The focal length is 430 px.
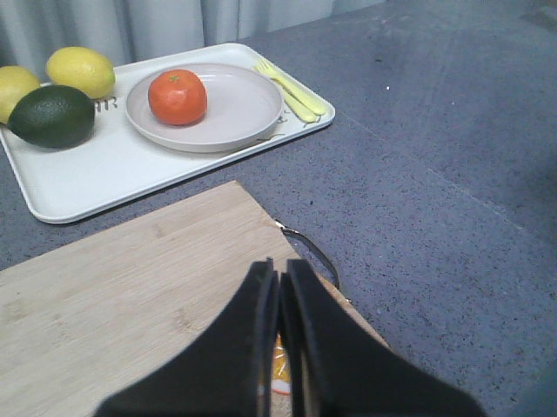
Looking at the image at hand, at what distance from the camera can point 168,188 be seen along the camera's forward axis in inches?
18.05

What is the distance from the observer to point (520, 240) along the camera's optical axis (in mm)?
431

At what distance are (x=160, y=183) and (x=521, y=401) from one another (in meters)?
0.364

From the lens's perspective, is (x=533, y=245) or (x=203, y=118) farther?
(x=203, y=118)

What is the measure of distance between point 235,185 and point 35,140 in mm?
223

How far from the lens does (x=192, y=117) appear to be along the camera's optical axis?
520mm

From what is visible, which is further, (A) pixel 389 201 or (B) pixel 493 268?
(A) pixel 389 201

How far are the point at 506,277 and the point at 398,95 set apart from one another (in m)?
0.333

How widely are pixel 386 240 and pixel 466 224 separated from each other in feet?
0.298

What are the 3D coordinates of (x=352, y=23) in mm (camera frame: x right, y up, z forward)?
(144, 327, 848)

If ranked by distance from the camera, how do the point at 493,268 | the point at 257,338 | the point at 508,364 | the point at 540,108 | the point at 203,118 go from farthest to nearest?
the point at 540,108 > the point at 203,118 > the point at 493,268 > the point at 508,364 > the point at 257,338

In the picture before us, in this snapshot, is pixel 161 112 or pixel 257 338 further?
pixel 161 112

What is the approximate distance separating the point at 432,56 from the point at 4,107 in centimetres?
65.4

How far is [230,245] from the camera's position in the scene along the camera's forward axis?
15.12 inches

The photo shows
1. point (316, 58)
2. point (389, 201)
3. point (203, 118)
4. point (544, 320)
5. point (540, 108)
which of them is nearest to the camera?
point (544, 320)

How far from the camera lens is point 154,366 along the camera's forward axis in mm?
301

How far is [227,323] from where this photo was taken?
85mm

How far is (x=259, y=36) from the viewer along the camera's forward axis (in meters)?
0.779

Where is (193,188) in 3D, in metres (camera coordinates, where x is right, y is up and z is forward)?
(-0.093, 0.001, 0.462)

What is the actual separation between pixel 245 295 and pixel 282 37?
747 mm

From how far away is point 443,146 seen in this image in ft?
1.798

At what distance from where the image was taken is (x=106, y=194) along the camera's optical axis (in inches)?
17.37

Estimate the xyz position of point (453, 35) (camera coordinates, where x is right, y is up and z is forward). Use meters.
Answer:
(0.337, 0.298, 0.830)
